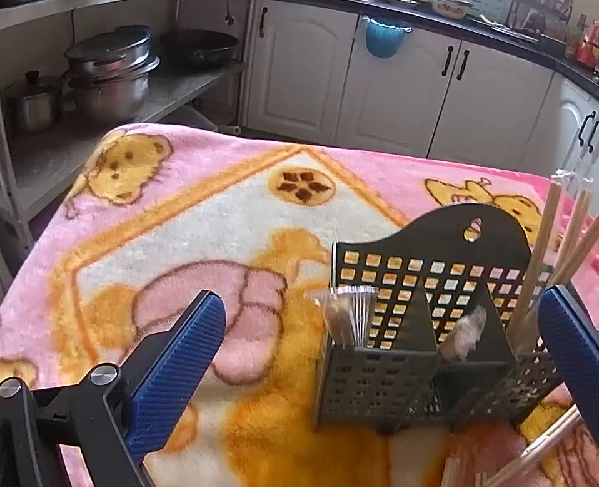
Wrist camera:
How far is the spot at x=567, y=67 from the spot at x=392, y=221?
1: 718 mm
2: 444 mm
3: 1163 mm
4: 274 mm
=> 3
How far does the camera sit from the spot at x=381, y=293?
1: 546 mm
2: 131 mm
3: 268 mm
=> 3
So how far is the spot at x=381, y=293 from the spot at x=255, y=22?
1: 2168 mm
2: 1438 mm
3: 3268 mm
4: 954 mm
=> 2
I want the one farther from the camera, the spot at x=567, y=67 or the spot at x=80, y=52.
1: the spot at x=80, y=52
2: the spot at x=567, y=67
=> 2
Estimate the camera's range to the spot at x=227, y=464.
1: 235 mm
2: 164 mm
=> 1
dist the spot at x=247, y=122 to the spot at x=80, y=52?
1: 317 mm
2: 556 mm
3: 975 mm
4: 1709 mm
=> 3
